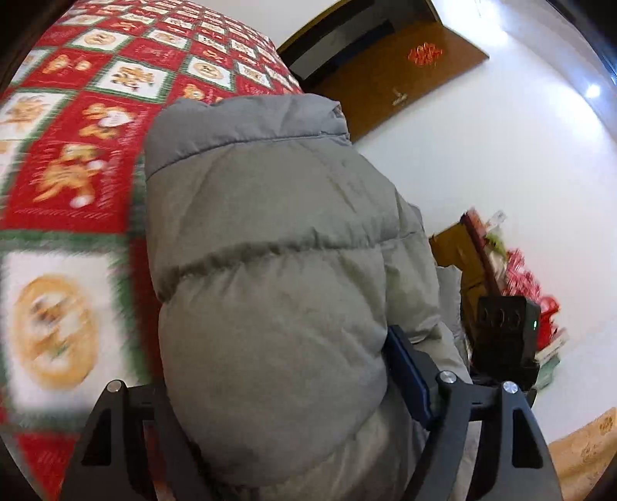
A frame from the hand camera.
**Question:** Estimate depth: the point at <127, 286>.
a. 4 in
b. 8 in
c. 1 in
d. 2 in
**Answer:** a

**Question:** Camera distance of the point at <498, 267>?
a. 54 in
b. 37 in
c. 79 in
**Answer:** b

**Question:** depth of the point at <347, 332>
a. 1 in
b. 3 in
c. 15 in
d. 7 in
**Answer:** b

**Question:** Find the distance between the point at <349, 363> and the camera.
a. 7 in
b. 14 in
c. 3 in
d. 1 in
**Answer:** c

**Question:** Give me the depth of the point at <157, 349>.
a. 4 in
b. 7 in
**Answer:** a

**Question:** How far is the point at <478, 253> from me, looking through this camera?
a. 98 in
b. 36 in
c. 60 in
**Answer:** b

